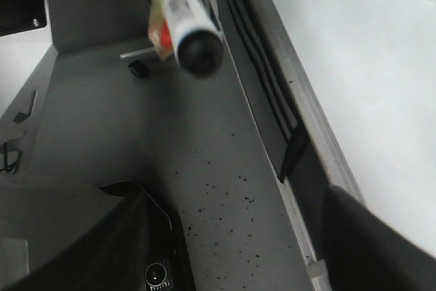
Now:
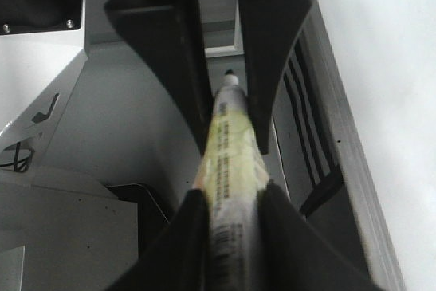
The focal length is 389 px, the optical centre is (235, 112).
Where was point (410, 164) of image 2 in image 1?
[349, 87]
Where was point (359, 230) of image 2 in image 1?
[316, 152]
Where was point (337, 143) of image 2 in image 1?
[290, 84]
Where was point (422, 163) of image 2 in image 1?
[358, 84]
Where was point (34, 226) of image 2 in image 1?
[32, 222]
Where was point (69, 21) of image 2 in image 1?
[35, 20]
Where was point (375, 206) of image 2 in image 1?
[326, 129]
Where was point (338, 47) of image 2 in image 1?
[280, 2]
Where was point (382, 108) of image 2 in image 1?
[321, 45]
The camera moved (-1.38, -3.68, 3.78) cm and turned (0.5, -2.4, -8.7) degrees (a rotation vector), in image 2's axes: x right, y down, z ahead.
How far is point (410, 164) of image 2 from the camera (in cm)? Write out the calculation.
Match in image 1: (349, 87)
Lens distortion: small
Corrected for the turn = (349, 87) rotated by (-0.5, 2.4, 8.7) degrees = (369, 109)
Parallax in y = 109 - 164 = -55 px
Pixels from centre = 109 - 112 = -3 px
Depth = (focal length · move down - pixels from centre · move ahead) / parallax = (389 · (-3.68) - (-3) · 3.78) / (-55) = (-1431.52 - (-11.34)) / (-55) = -1420.18 / (-55) = 25.8 cm
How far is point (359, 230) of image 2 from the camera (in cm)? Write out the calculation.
Match in image 1: (316, 152)
Lens distortion: small
Corrected for the turn = (316, 152) rotated by (-0.5, 2.4, 8.7) degrees = (326, 169)
Parallax in y = 169 - 230 = -61 px
Pixels from centre = 169 - 112 = 57 px
Depth = (focal length · move down - pixels from centre · move ahead) / parallax = (389 · (-3.68) - 57 · 3.78) / (-61) = (-1431.52 - 215.46) / (-61) = -1646.98 / (-61) = 27.0 cm
